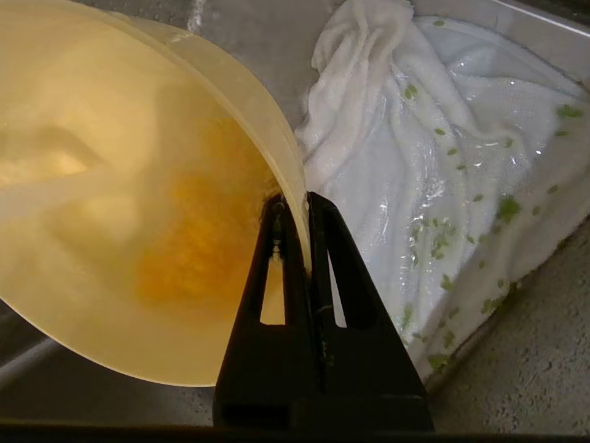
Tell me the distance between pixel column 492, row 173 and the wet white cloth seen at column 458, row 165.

2.5 cm

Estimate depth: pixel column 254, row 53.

35.8 cm

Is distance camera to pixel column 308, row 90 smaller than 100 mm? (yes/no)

no

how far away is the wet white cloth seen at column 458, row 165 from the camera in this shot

33.0 cm

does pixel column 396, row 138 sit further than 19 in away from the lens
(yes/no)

no

